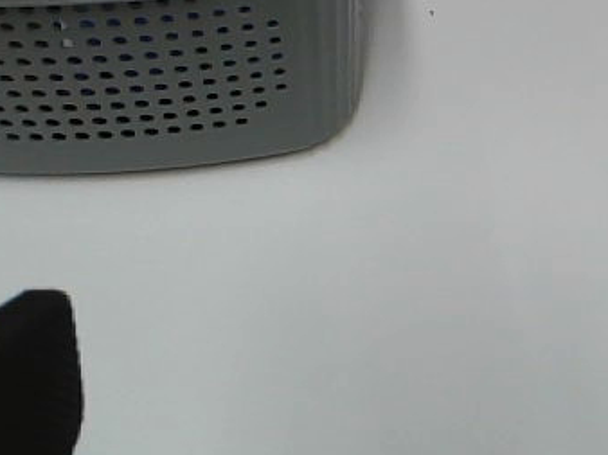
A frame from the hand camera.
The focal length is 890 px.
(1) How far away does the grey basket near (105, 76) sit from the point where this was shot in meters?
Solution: ~0.387 meters
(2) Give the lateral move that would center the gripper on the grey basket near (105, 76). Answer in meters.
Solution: 0.126 meters left
